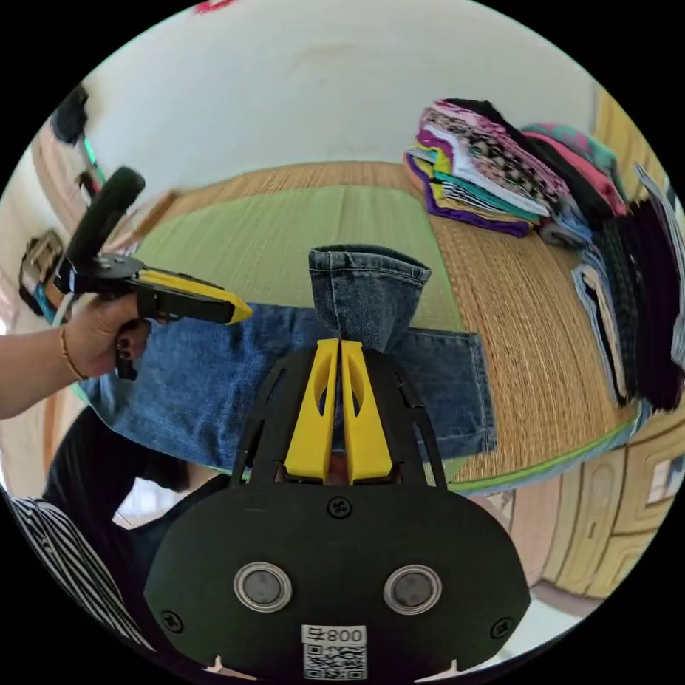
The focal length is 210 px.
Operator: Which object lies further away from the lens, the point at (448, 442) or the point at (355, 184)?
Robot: The point at (355, 184) is farther.
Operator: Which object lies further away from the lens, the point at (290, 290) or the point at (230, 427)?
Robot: The point at (290, 290) is farther.
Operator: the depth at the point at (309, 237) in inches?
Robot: About 18.2 inches from the camera.
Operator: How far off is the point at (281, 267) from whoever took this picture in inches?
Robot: Looks like 16.6 inches.
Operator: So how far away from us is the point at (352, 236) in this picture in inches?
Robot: Depth: 17.8 inches.
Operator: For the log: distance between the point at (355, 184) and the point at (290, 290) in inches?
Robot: Just about 20.1 inches.
